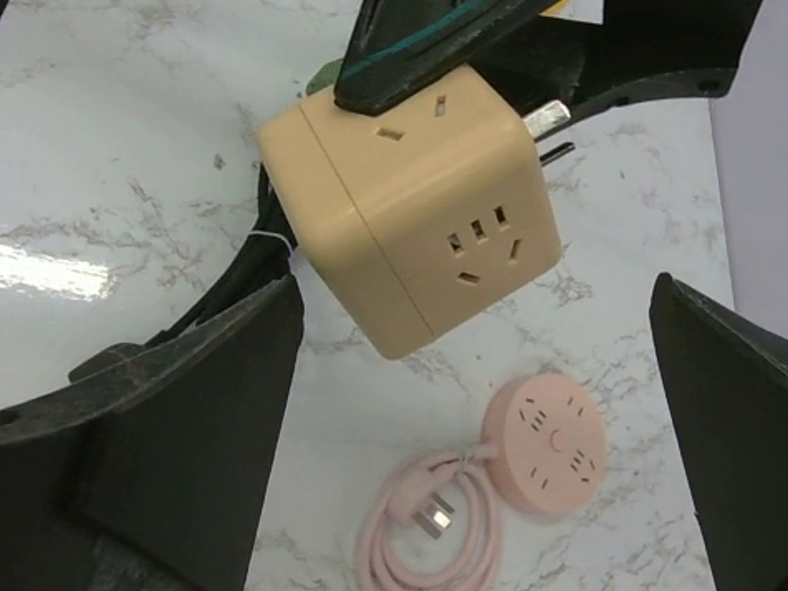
Turning the image 90 degrees counterclockwise, in which half would the pink round power strip land, bottom or top? -> top
For an observer way out past the cube at (413, 214) and the pink round power strip, facing the camera, which would be the background object, the pink round power strip or the cube at (413, 214)? -> the cube
If the gripper closed right now aiming at the pink round power strip, on which side of the pink round power strip, from the camera's view, would the gripper close, left or right? -> left
If a photographer sorted just the cube at (413, 214) and the pink round power strip into near and far layers, would the cube at (413, 214) go in the foreground or the background? -> the foreground
